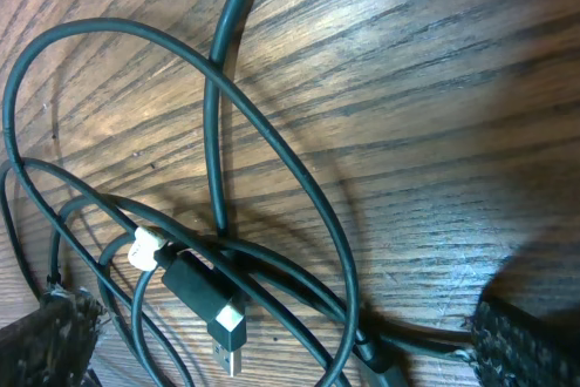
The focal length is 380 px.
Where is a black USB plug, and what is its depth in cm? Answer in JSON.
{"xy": [203, 287], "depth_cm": 11.4}
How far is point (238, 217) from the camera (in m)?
0.122
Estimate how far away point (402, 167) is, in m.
0.090
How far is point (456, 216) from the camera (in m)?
0.089
